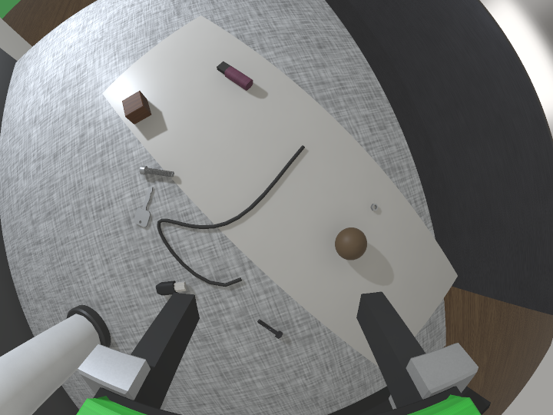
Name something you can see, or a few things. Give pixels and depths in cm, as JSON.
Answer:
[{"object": "bolt", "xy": [276, 333], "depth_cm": 27.8}, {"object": "key", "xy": [143, 211], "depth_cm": 27.2}, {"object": "plug", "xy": [170, 287], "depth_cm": 26.0}, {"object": "nut", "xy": [375, 206], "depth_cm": 30.7}, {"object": "ball", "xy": [351, 244], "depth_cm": 26.1}]

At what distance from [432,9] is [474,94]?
208mm

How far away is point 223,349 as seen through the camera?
0.908 ft

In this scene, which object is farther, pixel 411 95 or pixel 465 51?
pixel 411 95

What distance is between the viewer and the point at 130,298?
0.27 meters

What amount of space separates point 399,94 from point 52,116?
826 millimetres

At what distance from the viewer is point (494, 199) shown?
0.33m

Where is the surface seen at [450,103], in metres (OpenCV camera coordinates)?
(0.390, -0.233, 0.364)

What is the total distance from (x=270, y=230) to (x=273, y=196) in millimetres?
44

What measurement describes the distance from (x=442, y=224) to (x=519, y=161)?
1.010 feet

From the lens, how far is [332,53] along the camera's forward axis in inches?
12.52

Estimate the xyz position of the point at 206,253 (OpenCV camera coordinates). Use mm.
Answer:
(-92, 61, 282)

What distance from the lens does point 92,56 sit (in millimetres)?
270

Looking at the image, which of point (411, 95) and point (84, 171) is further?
point (411, 95)

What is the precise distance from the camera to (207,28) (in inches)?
11.67

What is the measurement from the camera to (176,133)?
0.933ft

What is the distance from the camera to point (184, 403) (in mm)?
262

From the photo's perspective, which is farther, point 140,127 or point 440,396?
point 140,127
